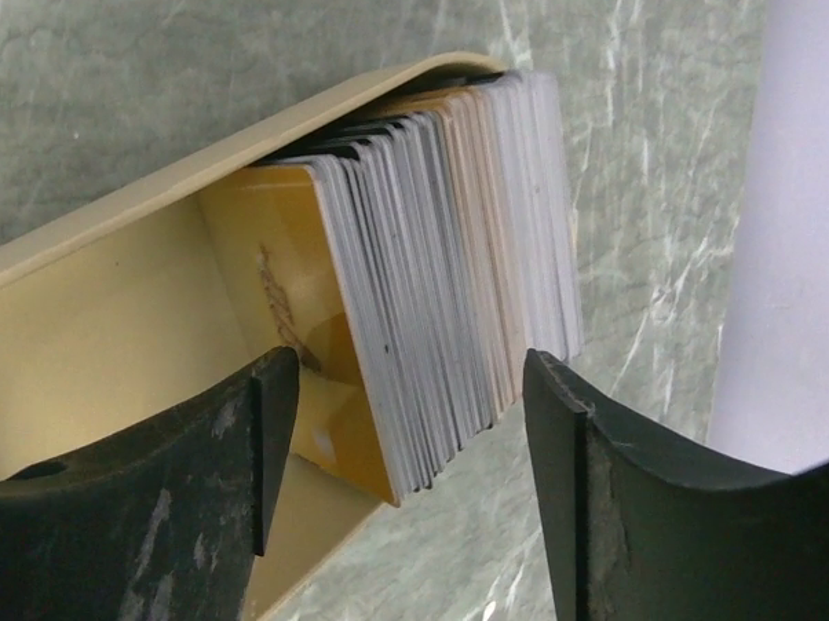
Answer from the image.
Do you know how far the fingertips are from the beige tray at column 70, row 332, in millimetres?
83

